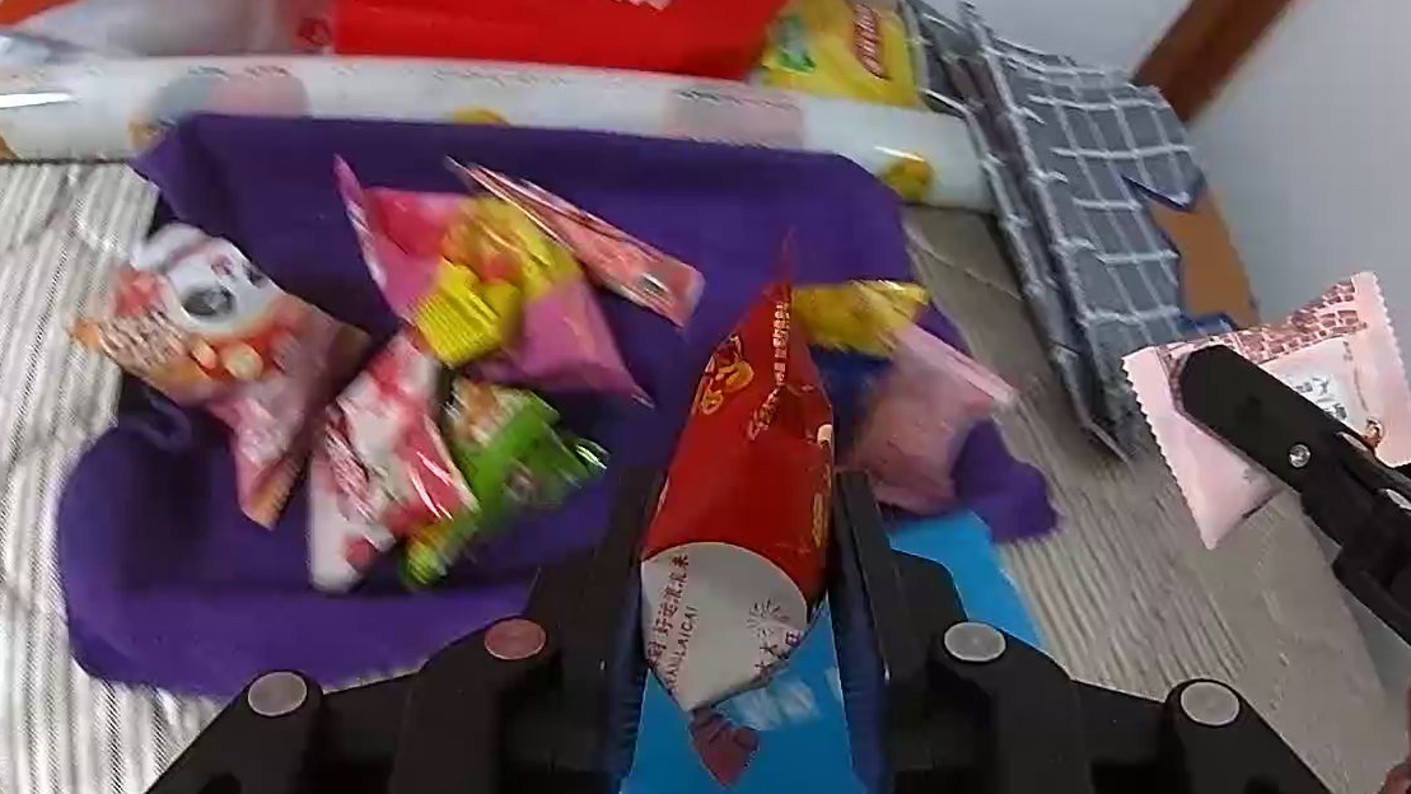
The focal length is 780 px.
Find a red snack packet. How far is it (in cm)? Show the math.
Pixel: (750, 434)
Edge pixels: (659, 491), (830, 514)
Apparent size = sqrt((830 - 659)**2 + (514 - 491)**2) = 173 px
Actual size ~ 2.3 cm
Distance from the camera = focal length * actual size / apparent size = 780 * 2.3 / 173 = 10.4 cm
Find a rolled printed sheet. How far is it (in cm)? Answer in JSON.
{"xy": [374, 97], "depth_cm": 30.1}
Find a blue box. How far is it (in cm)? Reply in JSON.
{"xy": [769, 790], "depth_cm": 17.2}
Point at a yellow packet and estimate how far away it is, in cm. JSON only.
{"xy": [845, 46], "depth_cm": 49.3}
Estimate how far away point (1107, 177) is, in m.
0.526
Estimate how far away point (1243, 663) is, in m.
0.340
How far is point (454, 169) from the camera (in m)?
0.324
